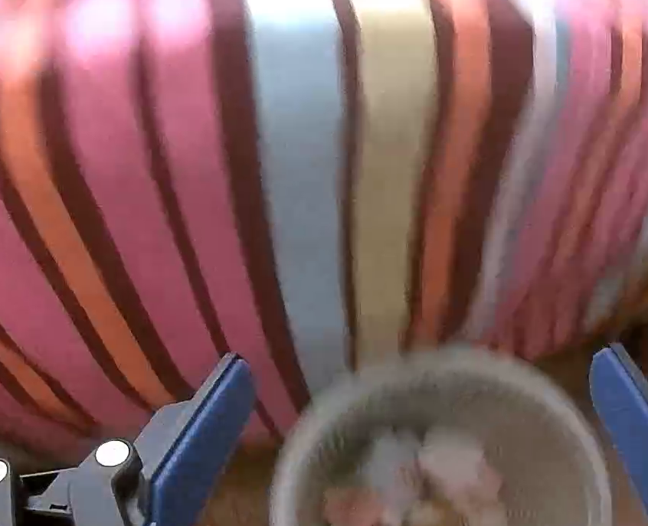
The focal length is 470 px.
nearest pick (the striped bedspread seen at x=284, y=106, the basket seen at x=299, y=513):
The striped bedspread
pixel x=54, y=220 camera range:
0.162 m
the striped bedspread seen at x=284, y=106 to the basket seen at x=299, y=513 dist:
0.253 m
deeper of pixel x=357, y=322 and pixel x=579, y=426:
Pixel x=579, y=426
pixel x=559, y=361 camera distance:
0.574 m
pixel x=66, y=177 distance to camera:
0.152 m
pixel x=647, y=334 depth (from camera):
0.481 m
